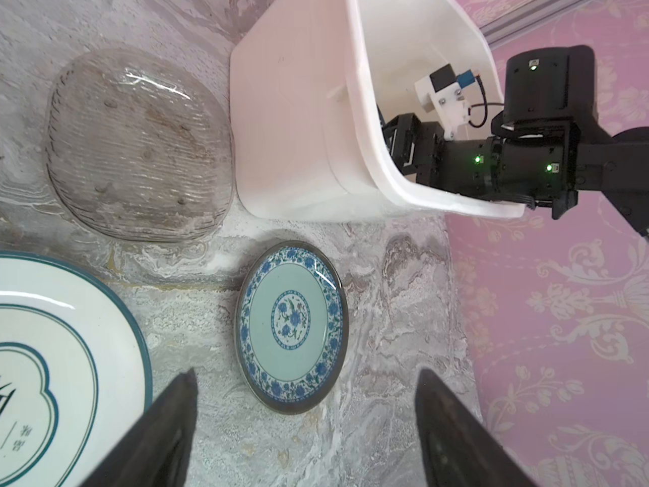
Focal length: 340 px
Q1. On screen, must the teal patterned plate near x=289, y=326 move down or up to reach the white plastic bin near x=287, y=107?
A1. Up.

Q2. Is the gripper horizontally offset to the right of the teal patterned plate near x=289, y=326?
A2. Yes.

Q3. Is 10cm forward too far, in the sense that the gripper's fingertips would go past the white plastic bin near x=287, y=107?
A3. No.

Q4. Say left or right: where is the gripper relative to the white plastic bin near x=287, y=107 in the picture?
A4. Right.

